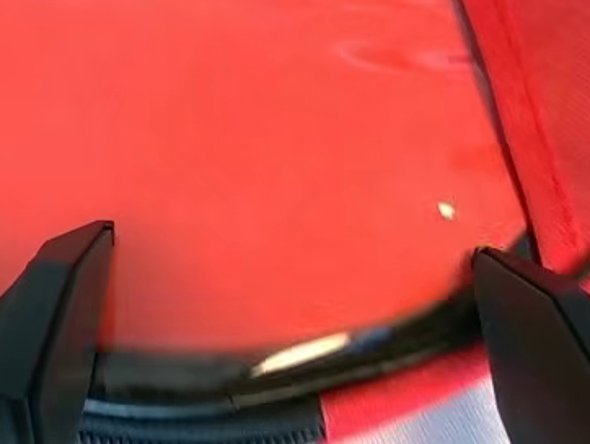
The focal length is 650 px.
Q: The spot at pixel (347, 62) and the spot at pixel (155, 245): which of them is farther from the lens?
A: That would be the spot at pixel (347, 62).
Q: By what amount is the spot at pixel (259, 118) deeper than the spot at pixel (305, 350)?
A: by 2.3 centimeters
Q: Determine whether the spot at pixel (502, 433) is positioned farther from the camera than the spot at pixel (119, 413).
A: Yes.
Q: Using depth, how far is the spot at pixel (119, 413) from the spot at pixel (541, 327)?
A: roughly 7.0 centimeters
